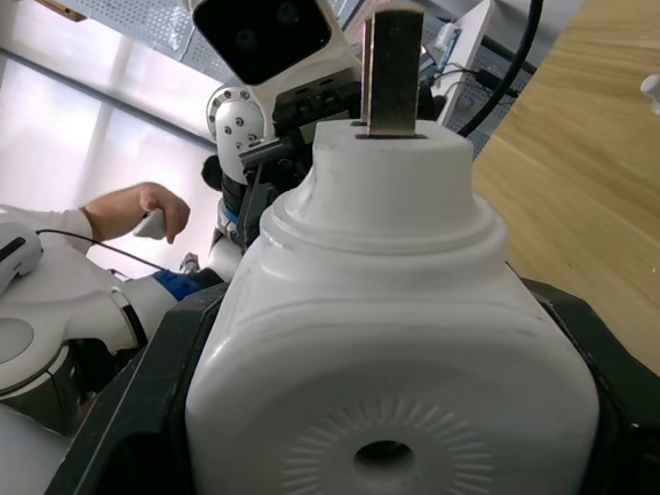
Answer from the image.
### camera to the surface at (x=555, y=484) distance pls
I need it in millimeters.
63 millimeters.

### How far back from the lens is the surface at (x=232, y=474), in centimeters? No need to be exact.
6 centimeters.

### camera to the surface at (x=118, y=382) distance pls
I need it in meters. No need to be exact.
0.06 meters.

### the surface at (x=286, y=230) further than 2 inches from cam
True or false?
True.

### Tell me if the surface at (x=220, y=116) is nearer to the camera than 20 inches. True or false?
True.

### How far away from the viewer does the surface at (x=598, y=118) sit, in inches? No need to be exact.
17 inches.

